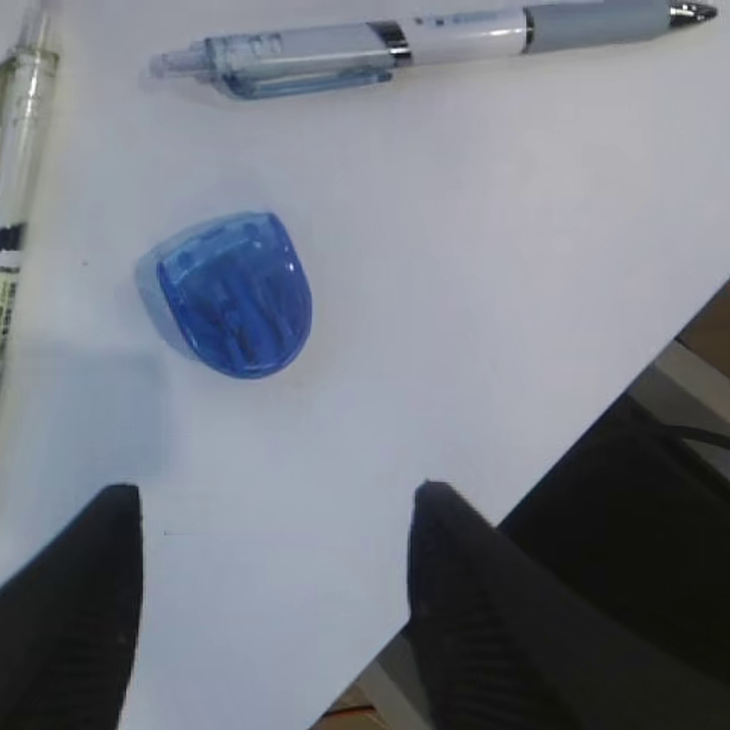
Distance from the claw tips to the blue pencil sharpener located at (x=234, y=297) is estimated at 8.6 centimetres.
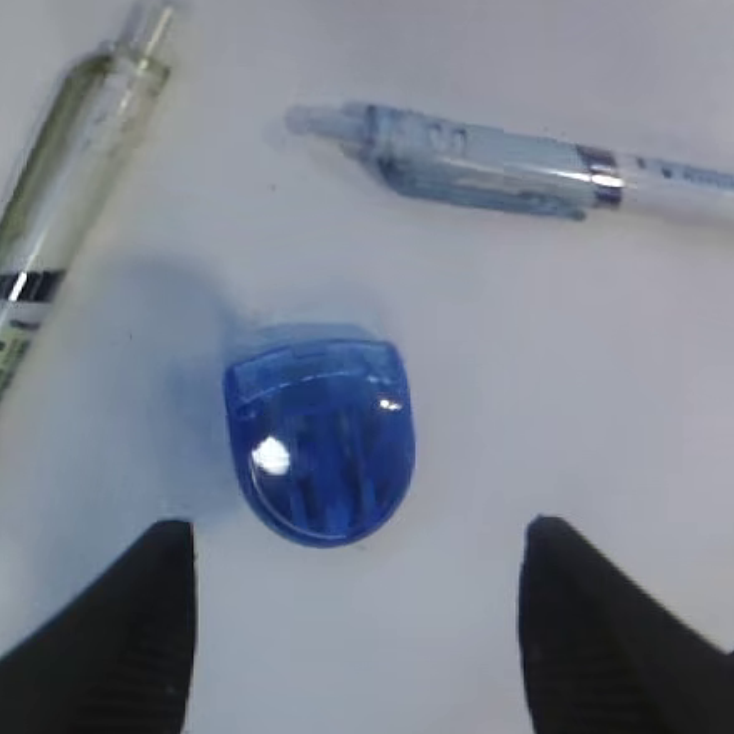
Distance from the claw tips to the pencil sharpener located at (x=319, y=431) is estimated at 4.4 centimetres.
